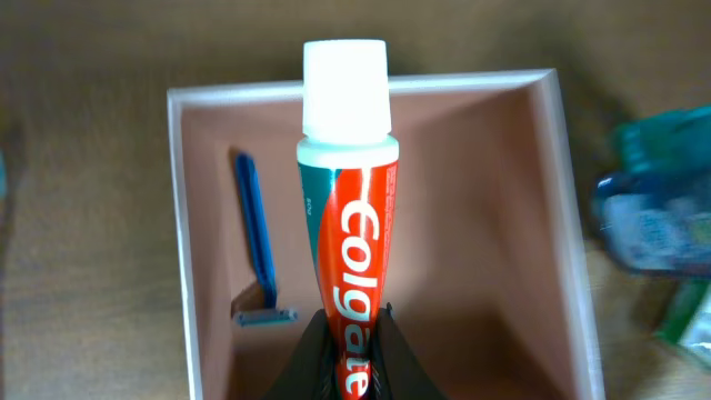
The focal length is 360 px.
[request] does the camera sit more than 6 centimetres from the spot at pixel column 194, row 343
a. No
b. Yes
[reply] b.
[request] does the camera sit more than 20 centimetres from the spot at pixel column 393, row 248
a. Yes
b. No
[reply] a.
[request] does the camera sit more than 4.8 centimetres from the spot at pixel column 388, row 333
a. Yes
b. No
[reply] a.
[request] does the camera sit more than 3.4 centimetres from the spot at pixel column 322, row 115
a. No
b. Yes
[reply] b.
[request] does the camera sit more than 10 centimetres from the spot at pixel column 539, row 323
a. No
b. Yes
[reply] b.
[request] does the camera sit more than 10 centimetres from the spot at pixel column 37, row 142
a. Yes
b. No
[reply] a.
